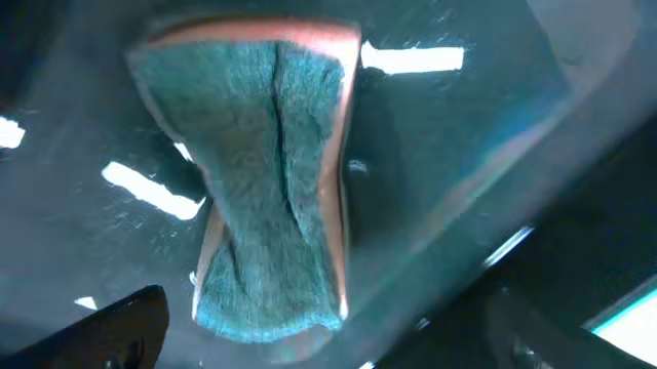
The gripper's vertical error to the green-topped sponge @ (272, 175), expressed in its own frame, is 33mm up.
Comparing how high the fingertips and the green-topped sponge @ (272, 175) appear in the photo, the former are lower.
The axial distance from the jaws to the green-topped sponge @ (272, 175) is 15mm.
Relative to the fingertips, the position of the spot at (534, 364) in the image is lower.
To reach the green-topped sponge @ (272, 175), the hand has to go left.
